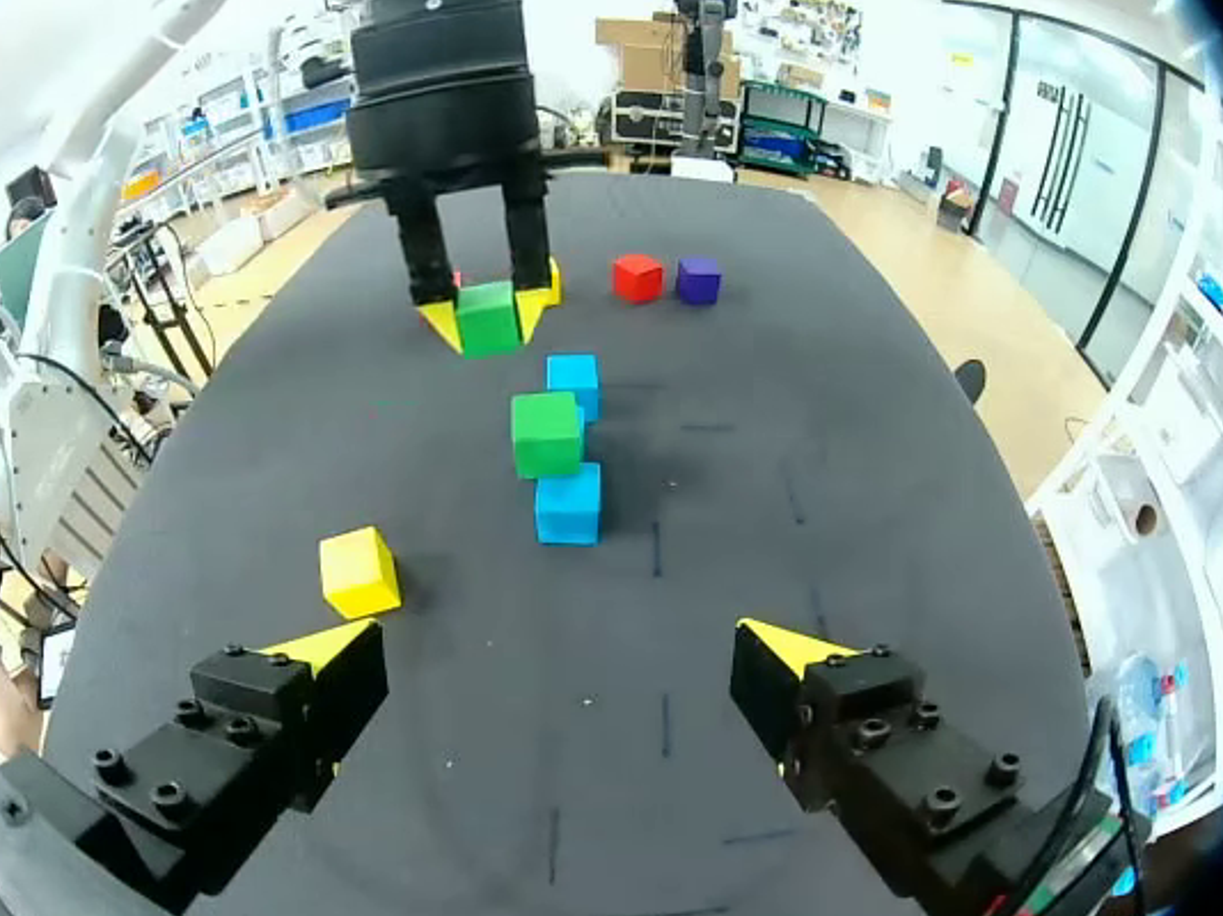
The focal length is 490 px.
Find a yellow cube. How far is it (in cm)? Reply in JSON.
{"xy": [360, 578], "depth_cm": 19.7}
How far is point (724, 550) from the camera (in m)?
0.240
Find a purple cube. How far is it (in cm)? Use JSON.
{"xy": [701, 278], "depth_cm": 37.3}
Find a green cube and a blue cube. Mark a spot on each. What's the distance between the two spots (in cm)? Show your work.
Green cube: pixel (543, 417), depth ~ 22.0 cm
Blue cube: pixel (569, 502), depth ~ 22.5 cm
Offset in the image plane ~ 4.1 cm
Depth offset = 22.5 - 22.0 = 0.5 cm
Total distance = sqrt(offset in the image plane**2 + depth offset**2) = sqrt(4.1**2 + 0.5**2) = 4.1 cm
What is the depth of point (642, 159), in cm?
297.8
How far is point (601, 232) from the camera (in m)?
0.488
